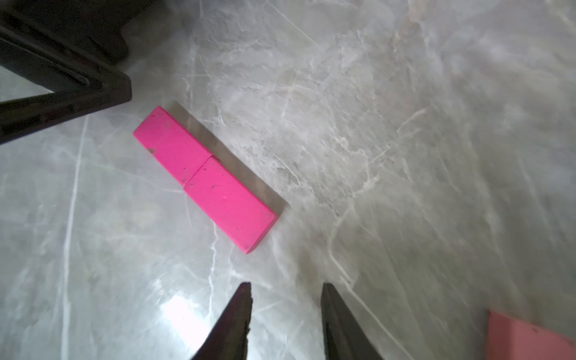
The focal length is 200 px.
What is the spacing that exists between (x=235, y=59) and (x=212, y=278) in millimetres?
162

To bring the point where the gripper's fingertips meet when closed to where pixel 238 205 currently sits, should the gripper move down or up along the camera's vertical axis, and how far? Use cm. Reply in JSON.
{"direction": "up", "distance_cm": 3.6}

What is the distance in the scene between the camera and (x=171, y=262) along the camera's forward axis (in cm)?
14.0

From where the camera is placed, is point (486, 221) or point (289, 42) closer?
point (486, 221)

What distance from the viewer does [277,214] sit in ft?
0.461

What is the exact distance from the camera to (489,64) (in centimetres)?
15.1

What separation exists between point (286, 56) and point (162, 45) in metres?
0.115

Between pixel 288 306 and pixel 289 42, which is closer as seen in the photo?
pixel 288 306

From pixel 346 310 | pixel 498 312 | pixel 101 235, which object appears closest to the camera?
pixel 346 310

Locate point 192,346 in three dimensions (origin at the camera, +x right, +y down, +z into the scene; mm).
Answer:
(-59, 98, 127)

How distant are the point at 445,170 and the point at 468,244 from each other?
0.045 m

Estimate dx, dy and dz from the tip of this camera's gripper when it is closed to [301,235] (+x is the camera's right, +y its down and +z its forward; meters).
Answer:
(0.010, -0.016, 0.041)

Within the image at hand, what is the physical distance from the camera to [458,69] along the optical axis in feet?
0.498

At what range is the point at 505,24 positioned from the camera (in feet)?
0.513

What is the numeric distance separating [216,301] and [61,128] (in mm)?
193

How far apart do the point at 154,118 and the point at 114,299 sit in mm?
121

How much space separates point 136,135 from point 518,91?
27.7cm

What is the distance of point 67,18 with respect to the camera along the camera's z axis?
0.454 ft

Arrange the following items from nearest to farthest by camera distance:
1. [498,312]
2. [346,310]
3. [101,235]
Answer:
1. [346,310]
2. [498,312]
3. [101,235]

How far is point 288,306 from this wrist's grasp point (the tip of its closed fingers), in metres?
0.040

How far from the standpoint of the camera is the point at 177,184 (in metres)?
0.153

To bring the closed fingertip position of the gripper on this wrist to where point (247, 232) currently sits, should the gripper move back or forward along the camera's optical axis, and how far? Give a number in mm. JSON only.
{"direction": "forward", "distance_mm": 30}

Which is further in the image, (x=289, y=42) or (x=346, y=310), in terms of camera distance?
(x=289, y=42)

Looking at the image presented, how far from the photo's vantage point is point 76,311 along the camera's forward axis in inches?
5.47

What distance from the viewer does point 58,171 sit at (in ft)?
0.542

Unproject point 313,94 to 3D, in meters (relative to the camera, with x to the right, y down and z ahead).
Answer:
(0.022, -0.062, 0.159)

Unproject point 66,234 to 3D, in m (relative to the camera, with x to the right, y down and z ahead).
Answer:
(-0.166, 0.039, 0.152)
